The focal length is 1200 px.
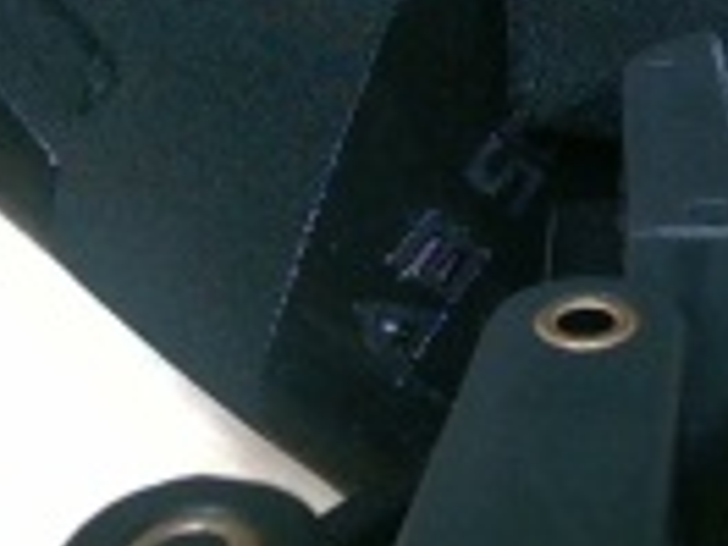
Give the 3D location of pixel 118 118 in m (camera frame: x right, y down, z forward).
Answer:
(-0.019, -0.013, 0.104)

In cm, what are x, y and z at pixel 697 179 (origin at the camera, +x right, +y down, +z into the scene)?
(2.4, -0.7, 8.4)

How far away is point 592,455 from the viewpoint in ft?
0.211

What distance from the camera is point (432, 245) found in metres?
0.101

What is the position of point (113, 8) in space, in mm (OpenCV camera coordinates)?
(-20, -23, 107)

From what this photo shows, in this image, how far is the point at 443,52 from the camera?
4.08 inches

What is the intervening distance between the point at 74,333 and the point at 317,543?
0.159ft

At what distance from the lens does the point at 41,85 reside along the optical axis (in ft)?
0.347

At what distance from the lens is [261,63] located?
104mm

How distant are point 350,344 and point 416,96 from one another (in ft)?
0.071

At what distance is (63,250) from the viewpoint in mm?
103

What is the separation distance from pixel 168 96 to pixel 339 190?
16 millimetres

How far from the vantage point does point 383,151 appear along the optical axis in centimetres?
10.2

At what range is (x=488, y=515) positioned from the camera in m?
0.062

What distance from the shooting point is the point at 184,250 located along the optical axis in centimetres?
10.2
